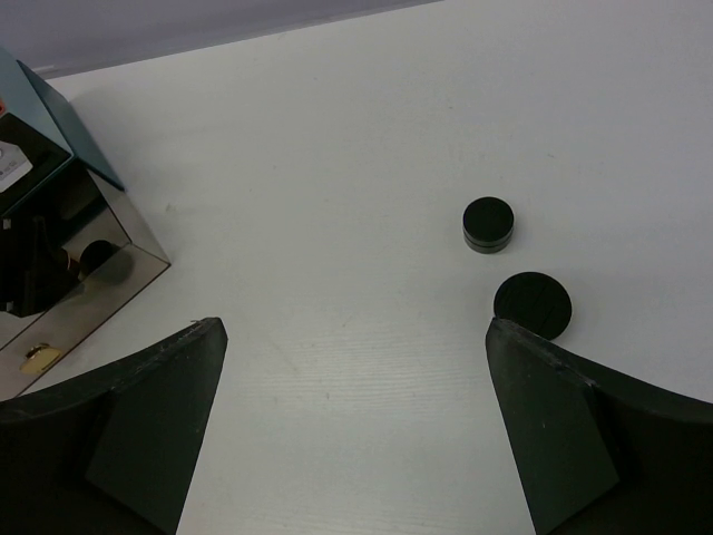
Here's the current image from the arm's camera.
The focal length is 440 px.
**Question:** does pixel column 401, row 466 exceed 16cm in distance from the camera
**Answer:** Yes

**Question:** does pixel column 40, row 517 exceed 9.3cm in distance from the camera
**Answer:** No

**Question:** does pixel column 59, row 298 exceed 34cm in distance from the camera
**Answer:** Yes

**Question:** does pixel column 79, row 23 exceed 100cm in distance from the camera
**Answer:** No

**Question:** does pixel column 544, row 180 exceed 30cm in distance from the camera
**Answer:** Yes

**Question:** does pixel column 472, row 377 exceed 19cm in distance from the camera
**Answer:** Yes

